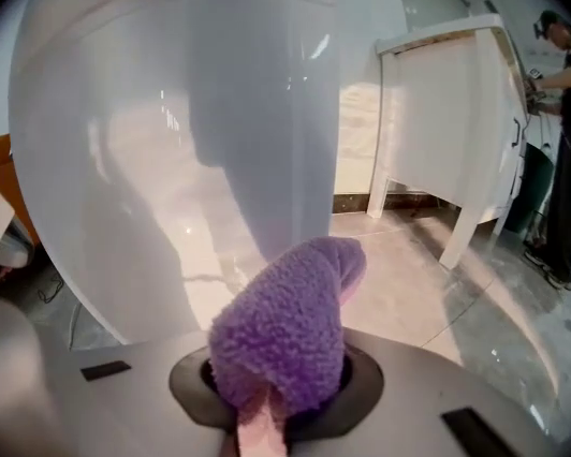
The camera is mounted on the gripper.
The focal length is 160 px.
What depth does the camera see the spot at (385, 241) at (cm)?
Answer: Estimated at 52.7 cm.
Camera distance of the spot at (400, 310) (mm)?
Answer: Its depth is about 280 mm.
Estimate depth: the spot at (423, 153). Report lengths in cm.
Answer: Roughly 44.6 cm.
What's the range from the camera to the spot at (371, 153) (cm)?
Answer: 64.8 cm from the camera.
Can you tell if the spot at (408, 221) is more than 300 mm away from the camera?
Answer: yes
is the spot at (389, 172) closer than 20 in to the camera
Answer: no
